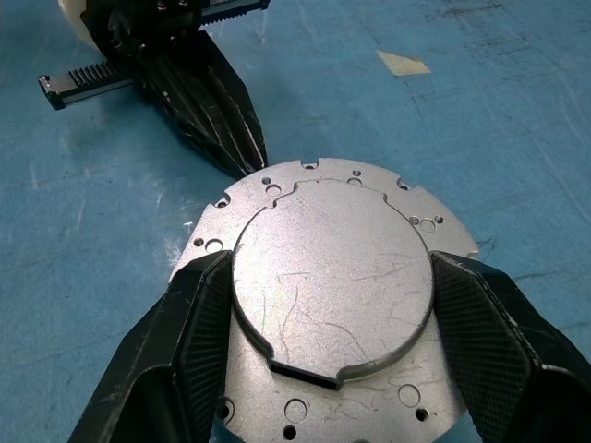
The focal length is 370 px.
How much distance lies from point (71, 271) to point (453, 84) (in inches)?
8.97

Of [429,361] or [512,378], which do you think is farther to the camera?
[429,361]

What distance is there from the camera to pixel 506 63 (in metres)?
0.238

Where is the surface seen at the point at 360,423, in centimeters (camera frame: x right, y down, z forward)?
(1.5, 4.4, 8.1)

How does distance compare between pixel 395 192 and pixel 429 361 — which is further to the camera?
pixel 395 192

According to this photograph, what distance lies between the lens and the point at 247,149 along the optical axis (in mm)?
165

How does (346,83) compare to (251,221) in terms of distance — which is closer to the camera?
(251,221)

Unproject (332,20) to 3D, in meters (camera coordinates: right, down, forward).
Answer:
(0.030, -0.144, 0.255)

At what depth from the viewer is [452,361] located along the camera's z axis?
8.8cm

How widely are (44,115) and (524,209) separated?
0.812 ft

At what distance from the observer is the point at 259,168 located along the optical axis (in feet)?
0.540

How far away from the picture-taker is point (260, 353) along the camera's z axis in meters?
0.090

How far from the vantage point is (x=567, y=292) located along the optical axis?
0.150 meters

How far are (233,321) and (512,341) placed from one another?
0.063 metres

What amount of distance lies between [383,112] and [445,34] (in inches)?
4.04

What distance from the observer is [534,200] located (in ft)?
0.573

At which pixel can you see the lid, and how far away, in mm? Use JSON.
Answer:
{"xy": [332, 286], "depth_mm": 95}

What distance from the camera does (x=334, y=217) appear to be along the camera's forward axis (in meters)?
0.108
